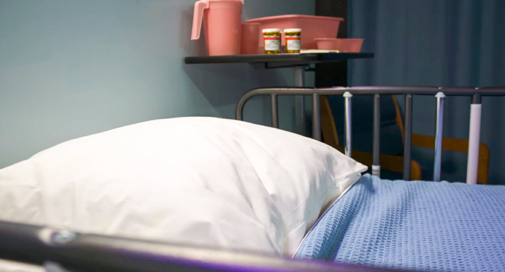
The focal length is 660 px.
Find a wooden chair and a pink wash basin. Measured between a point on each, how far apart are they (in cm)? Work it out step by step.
Wooden chair: at (399, 159), depth: about 281.9 cm
Pink wash basin: at (303, 23), depth: about 241.4 cm
Gap in the image plane: about 67.2 cm
Depth gap = 281.9 - 241.4 = 40.5 cm
Straight-line distance = sqrt(gap in the image plane^2 + depth gap^2) = sqrt(67.2^2 + 40.5^2) = 78.5 cm
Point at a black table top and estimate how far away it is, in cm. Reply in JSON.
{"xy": [277, 58], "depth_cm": 216.1}
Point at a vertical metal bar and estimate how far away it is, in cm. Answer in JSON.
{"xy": [474, 140], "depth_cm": 207.4}
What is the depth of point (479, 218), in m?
1.789
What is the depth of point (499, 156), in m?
3.197
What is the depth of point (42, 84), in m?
1.794
